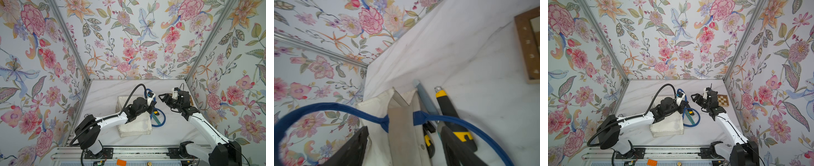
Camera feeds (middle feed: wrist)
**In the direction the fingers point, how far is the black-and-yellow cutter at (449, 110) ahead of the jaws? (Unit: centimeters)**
Around 12.1 cm forward.

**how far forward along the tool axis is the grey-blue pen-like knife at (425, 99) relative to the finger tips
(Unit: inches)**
It's 7.3 in.

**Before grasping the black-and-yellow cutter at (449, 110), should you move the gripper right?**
yes

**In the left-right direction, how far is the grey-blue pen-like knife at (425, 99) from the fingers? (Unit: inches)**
Maybe 2.7 in right.

